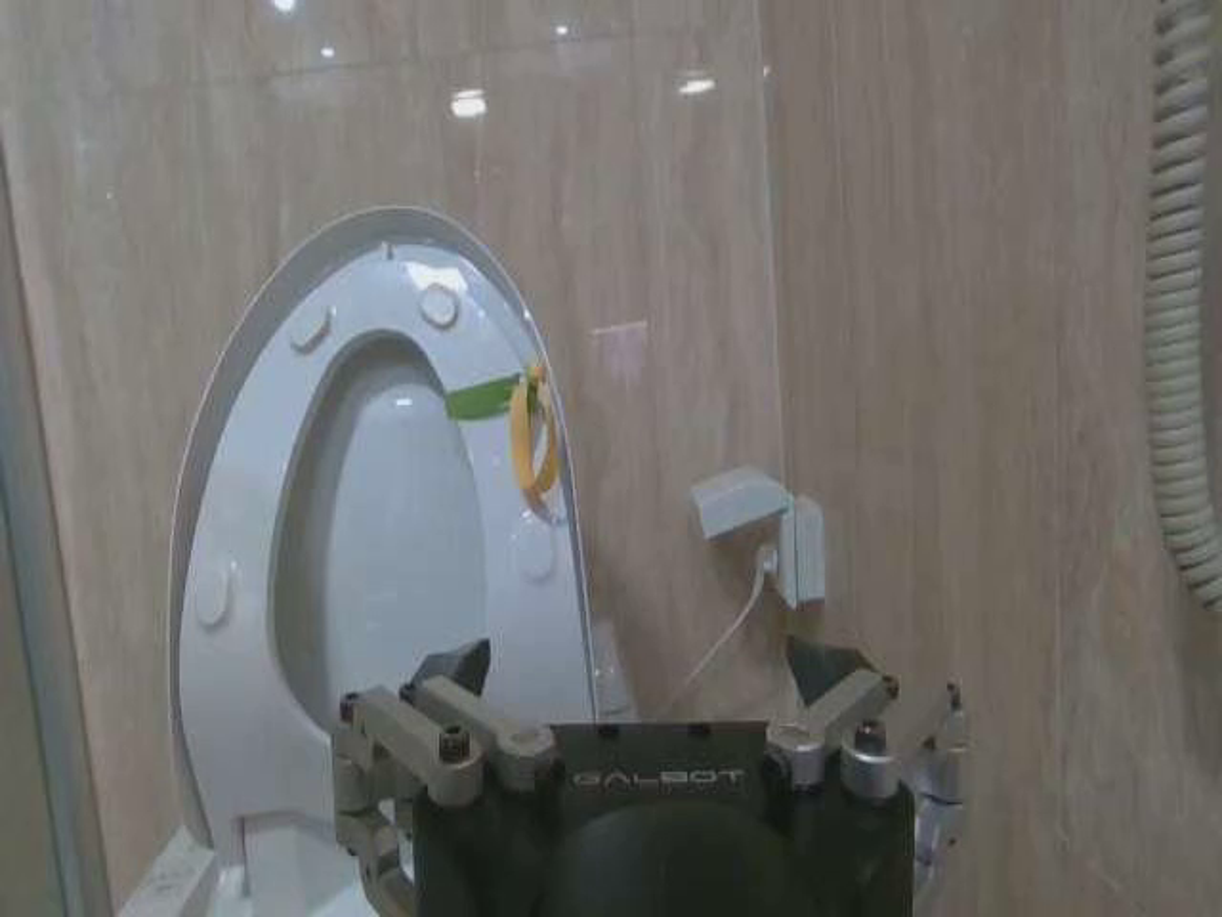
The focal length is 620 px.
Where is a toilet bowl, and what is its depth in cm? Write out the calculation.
Position in the image: (358, 530)
Edge pixels: (170, 577), (579, 543)
Apparent size = √((579 - 170)² + (577 - 543)²) = 410 px
Real size ≈ 37.9 cm
Distance from the camera = focal length · real size / apparent size = 620 · 37.9 / 410 = 57.3 cm
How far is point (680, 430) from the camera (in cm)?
92.7
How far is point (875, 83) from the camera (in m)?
0.588
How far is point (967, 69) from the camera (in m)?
0.456
